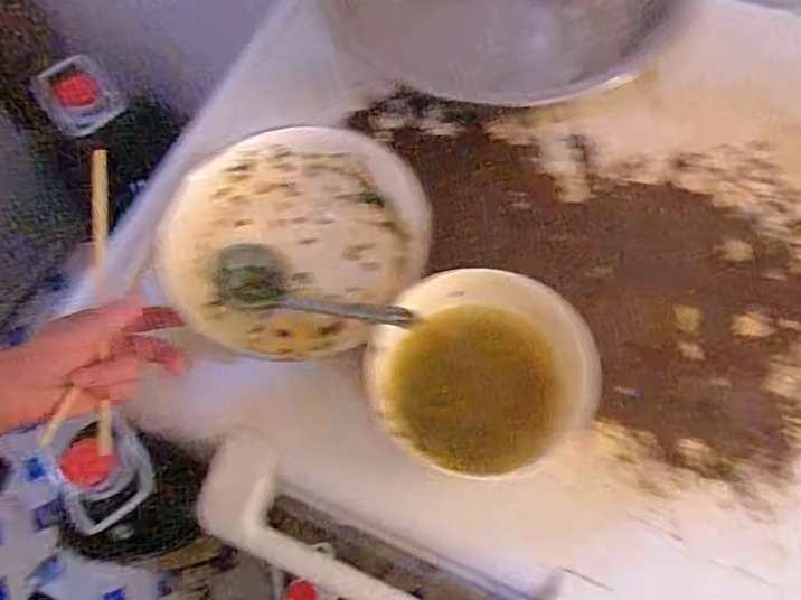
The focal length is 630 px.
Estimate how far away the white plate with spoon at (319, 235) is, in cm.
52.4
